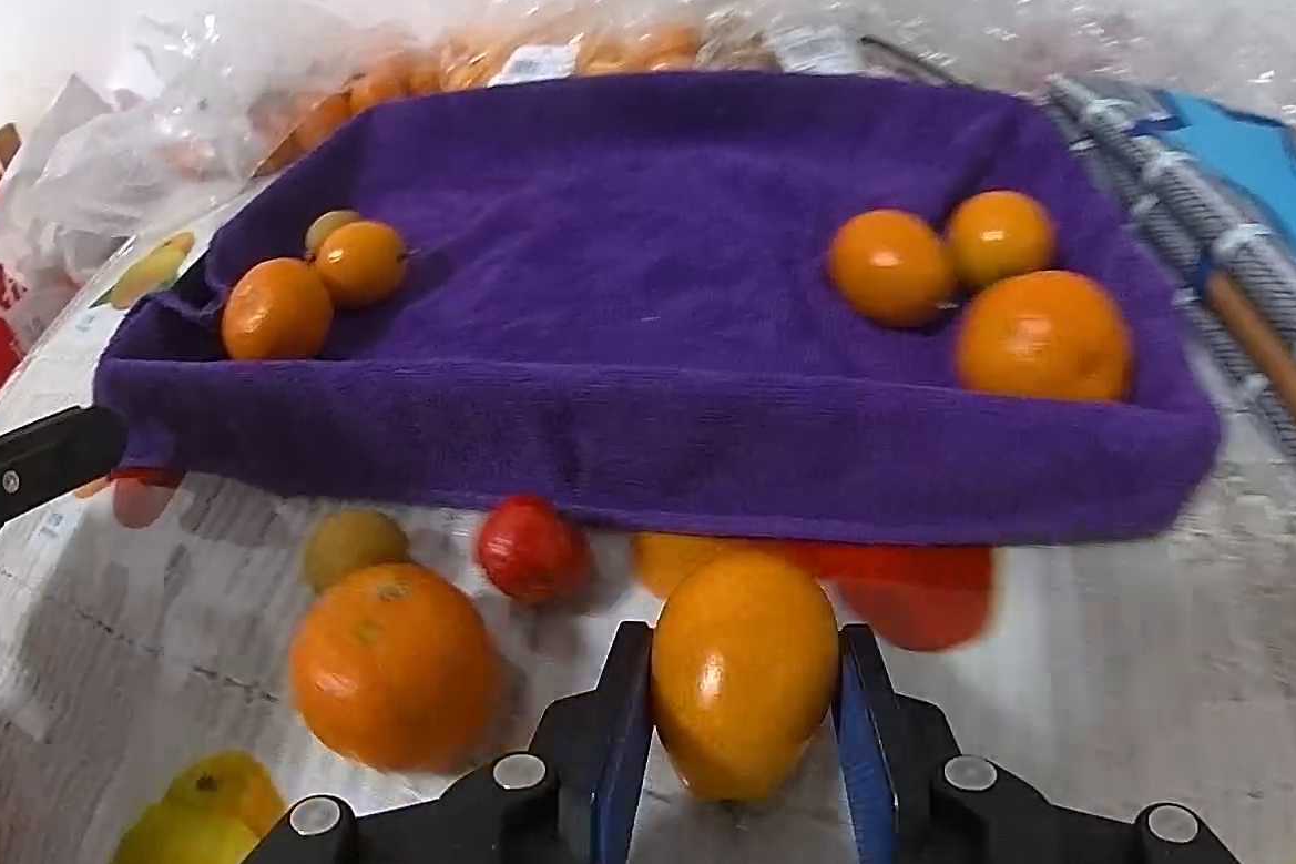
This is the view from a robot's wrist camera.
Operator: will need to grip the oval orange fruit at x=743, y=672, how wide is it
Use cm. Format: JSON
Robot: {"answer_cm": 2.9}
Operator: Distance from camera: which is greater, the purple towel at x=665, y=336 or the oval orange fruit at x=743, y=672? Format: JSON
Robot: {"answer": "purple towel"}
